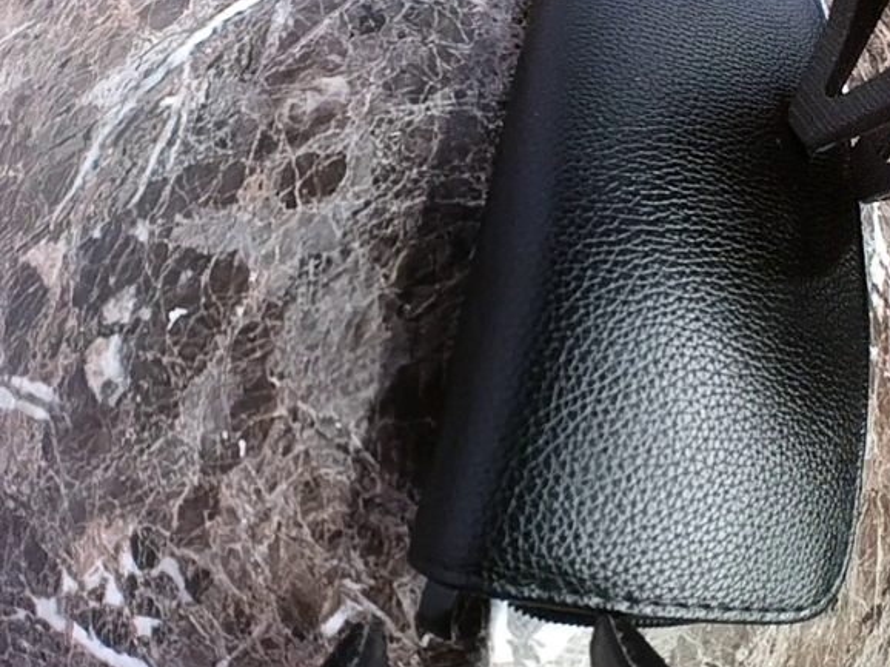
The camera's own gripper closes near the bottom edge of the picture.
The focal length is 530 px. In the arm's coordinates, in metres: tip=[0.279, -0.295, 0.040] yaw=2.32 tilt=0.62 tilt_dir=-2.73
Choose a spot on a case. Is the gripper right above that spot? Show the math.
Case: at (679, 302)
Going straight down, the gripper lands at: (466, 606)
Gap right in the image: about 0.038 m
Gap up in the image: about 0.067 m
Image right, in the arm's axes = (cos(yaw), sin(yaw)) = (cos(2.32), sin(2.32)) = (-0.681, 0.732)
Image up, in the arm's axes = (-sin(yaw), cos(yaw)) = (-0.732, -0.681)
Move = gap right * image right + gap up * image up = 0.038 * (-0.681, 0.732) + 0.067 * (-0.732, -0.681) = (-0.075, -0.018) m
Goal = tip + move = (0.279, -0.295) + (-0.075, -0.018) = (0.204, -0.313) m
Length of the move = sqrt((-0.075)^2 + (-0.018)^2) = 0.077 m
Lined up (within 0.02 m)? 0.077 >= 0.02, so no
